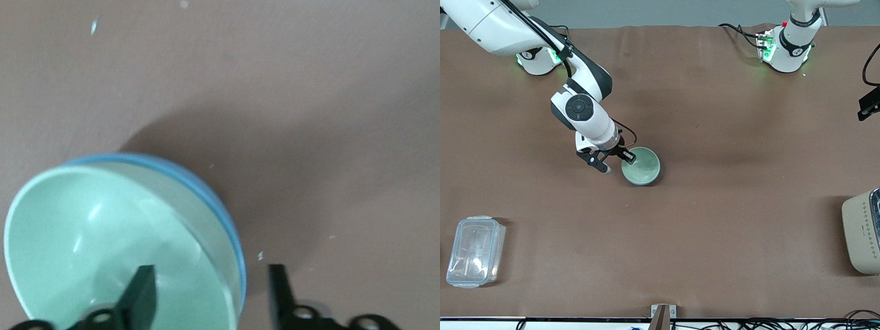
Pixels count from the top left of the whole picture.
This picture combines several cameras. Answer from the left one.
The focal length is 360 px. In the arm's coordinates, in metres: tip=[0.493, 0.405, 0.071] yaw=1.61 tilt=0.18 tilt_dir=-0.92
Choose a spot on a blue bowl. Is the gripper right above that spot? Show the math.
Blue bowl: pixel (216, 200)
Where the gripper would land: (231, 225)
Gap right in the image ≈ -0.003 m
Gap up in the image ≈ 0.027 m
Image right, in the arm's axes = (cos(yaw), sin(yaw)) = (cos(1.61), sin(1.61)) = (-0.039, 0.999)
Image up, in the arm's axes = (-sin(yaw), cos(yaw)) = (-0.999, -0.039)
Move = gap right * image right + gap up * image up = -0.003 * (-0.039, 0.999) + 0.027 * (-0.999, -0.039) = (-0.027, -0.004) m
New position = tip + move = (0.493, 0.405) + (-0.027, -0.004) = (0.466, 0.401) m
Distance to move = sqrt((-0.027)^2 + (-0.004)^2) = 0.027 m
Lined up (within 0.02 m)? 0.027 >= 0.02, so no
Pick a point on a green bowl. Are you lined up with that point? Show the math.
Green bowl: pixel (113, 252)
Where the gripper would land: (231, 225)
Gap right in the image ≈ -0.071 m
Gap up in the image ≈ -0.013 m
Image right, in the arm's axes = (cos(yaw), sin(yaw)) = (cos(1.61), sin(1.61)) = (-0.039, 0.999)
Image up, in the arm's axes = (-sin(yaw), cos(yaw)) = (-0.999, -0.039)
Move = gap right * image right + gap up * image up = -0.071 * (-0.039, 0.999) + (-0.013) * (-0.999, -0.039) = (0.016, -0.070) m
New position = tip + move = (0.493, 0.405) + (0.016, -0.070) = (0.509, 0.335) m
Distance to move = sqrt(0.016^2 + (-0.070)^2) = 0.072 m
Lined up (within 0.02 m)? 0.072 >= 0.02, so no
